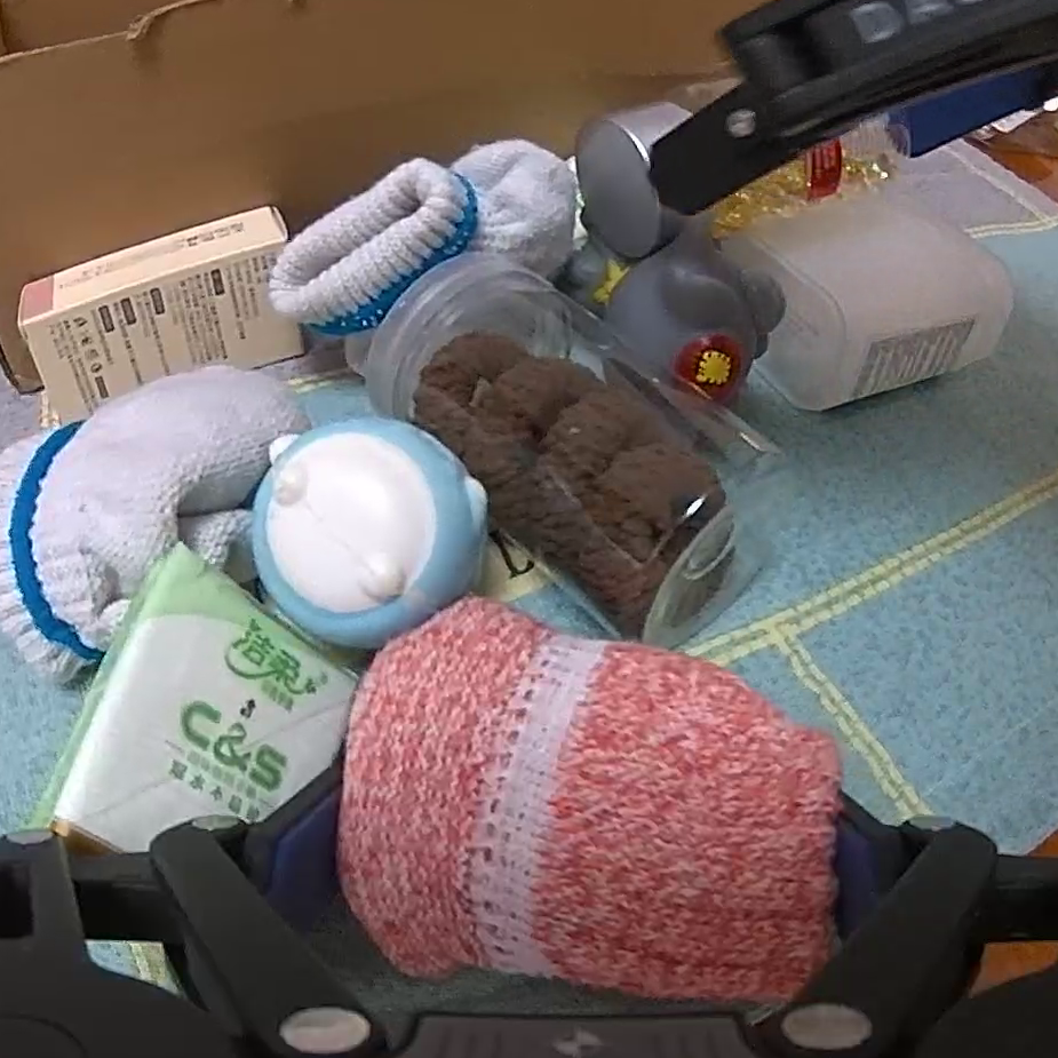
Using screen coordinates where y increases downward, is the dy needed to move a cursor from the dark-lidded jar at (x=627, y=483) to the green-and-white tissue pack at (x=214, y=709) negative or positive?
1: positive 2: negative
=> 1: positive
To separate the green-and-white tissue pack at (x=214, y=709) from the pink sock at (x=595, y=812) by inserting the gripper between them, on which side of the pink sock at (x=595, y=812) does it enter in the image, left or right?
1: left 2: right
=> 1: left
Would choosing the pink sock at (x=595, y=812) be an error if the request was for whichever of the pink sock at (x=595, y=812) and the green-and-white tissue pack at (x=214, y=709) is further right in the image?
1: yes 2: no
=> 2: no
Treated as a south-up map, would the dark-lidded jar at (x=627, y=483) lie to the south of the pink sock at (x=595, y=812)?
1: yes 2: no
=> 1: yes
